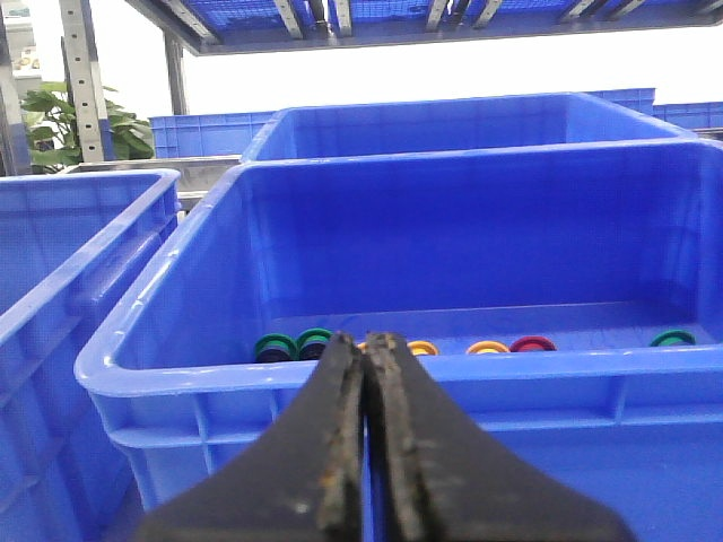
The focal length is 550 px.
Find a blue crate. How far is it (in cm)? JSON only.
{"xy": [59, 219], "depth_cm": 50.9}
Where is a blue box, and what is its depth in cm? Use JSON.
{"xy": [540, 119], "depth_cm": 79.9}
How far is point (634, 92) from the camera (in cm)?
149.9
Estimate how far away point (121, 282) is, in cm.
34.9
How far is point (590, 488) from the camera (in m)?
0.235
